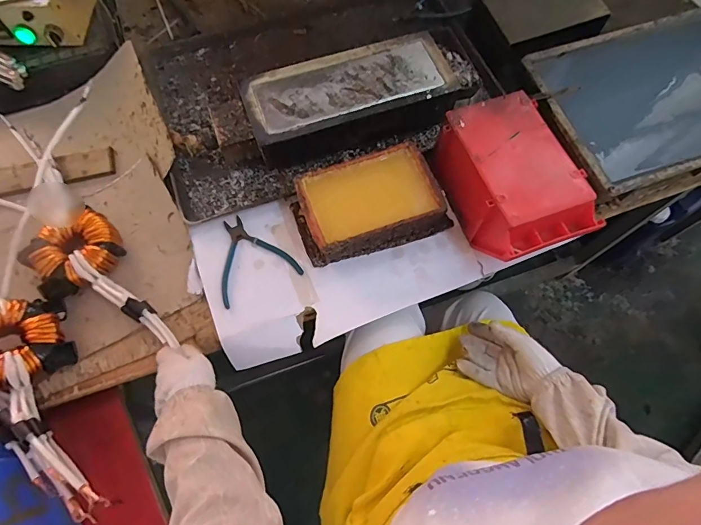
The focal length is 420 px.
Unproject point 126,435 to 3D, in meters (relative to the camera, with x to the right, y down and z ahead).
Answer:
(-0.338, 0.261, 0.633)

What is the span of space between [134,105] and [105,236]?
0.25 metres

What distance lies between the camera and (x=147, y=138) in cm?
71.1

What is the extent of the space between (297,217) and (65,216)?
0.35 meters

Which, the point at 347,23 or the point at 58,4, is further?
the point at 347,23

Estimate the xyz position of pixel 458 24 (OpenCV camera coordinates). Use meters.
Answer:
(0.214, -0.472, 0.831)

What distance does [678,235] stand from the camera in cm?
150.4

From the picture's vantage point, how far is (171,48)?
31.91 inches

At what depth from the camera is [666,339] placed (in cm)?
140.3

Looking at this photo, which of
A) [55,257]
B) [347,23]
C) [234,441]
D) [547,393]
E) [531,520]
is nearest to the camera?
[531,520]

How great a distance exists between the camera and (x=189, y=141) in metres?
0.69

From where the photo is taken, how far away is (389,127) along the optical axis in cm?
72.3

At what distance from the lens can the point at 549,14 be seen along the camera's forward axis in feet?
2.64

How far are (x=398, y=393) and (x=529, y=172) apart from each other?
0.36 meters

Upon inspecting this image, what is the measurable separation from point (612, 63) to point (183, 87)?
3.213ft

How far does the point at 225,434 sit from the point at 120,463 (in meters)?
0.28

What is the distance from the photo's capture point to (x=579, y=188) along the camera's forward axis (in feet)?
1.86

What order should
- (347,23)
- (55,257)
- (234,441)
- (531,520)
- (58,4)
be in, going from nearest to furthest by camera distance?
(531,520), (234,441), (55,257), (58,4), (347,23)

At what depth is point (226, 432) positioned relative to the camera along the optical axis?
0.46 m

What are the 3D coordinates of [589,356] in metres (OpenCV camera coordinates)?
(0.788, 0.310, 1.385)

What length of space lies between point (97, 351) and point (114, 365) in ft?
0.12

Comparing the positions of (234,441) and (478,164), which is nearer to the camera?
(234,441)

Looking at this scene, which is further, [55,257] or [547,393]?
[55,257]
